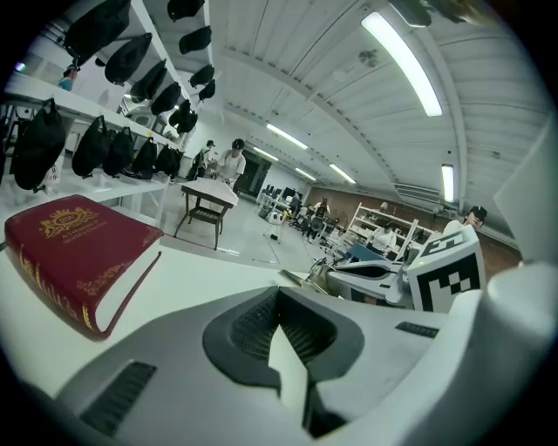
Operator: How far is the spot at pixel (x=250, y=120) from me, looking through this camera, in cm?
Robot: That's 322.1 centimeters.
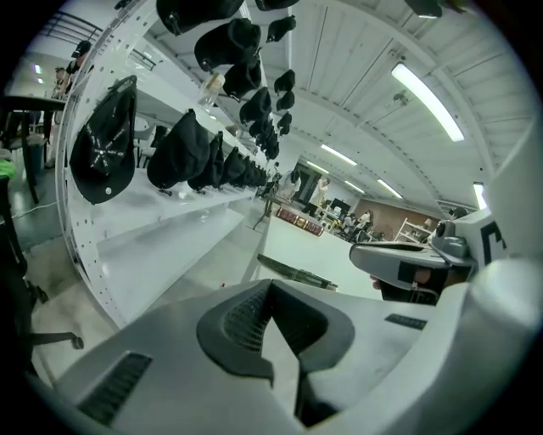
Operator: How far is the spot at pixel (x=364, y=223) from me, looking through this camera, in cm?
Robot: That's 366.4 centimeters.
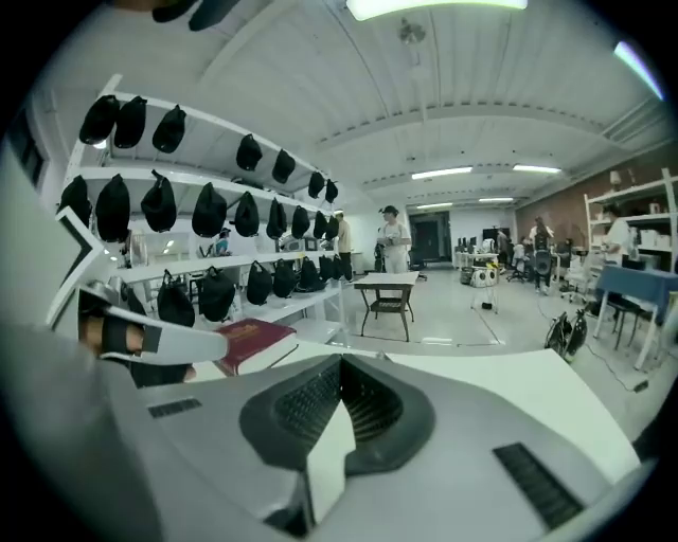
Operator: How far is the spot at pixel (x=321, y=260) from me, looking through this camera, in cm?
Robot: That's 145.2 centimeters.
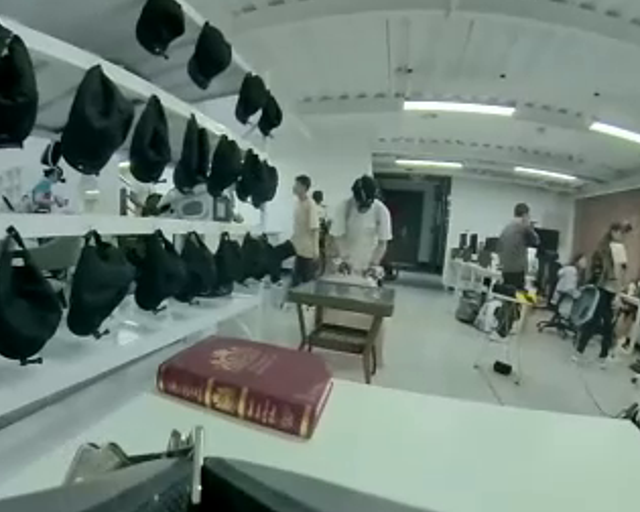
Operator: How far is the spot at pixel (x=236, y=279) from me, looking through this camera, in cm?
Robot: That's 129.5 centimeters.
